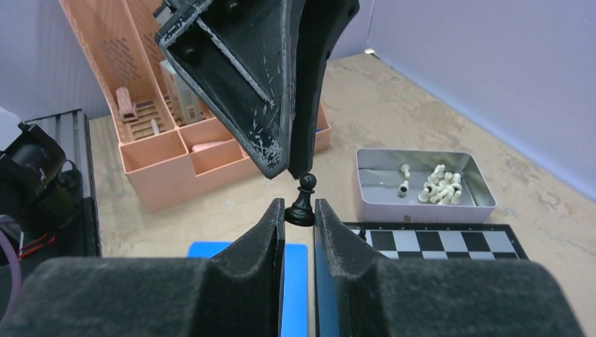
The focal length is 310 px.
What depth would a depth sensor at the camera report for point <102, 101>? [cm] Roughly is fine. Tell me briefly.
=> 63 centimeters.
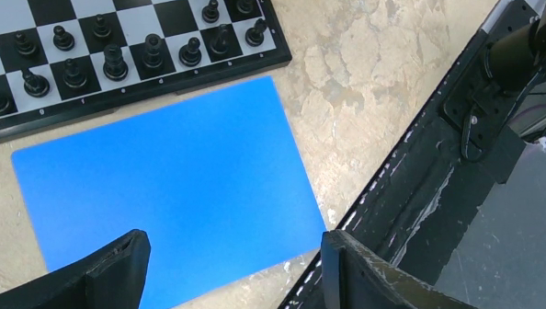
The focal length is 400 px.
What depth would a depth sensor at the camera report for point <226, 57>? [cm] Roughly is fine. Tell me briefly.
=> 35 centimeters.
